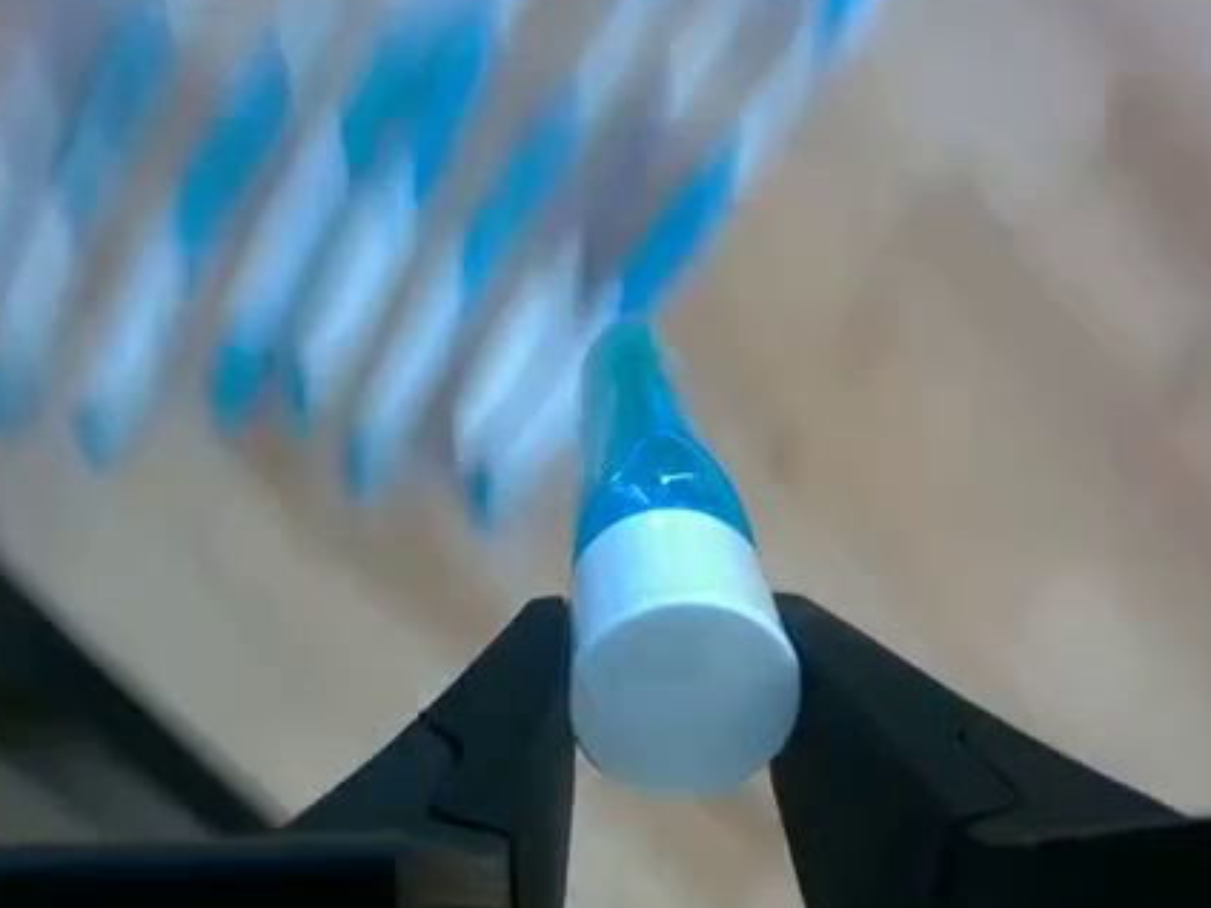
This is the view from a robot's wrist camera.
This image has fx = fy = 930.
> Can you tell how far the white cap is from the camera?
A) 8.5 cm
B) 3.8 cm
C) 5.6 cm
A
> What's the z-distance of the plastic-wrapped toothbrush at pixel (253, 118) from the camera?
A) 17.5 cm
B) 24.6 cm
B
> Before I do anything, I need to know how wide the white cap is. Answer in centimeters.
2.0 cm
